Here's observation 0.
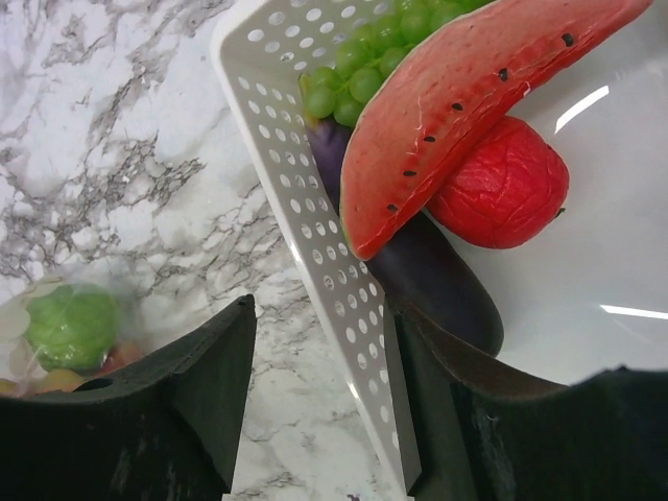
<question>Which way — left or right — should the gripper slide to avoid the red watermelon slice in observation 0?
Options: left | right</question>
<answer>left</answer>
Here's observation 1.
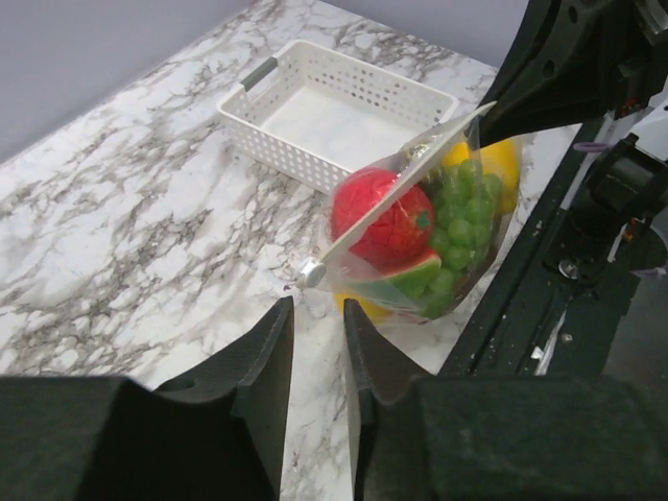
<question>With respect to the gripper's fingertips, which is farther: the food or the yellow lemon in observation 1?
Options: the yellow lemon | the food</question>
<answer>the yellow lemon</answer>
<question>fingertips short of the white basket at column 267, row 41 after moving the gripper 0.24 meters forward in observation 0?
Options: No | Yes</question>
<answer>No</answer>
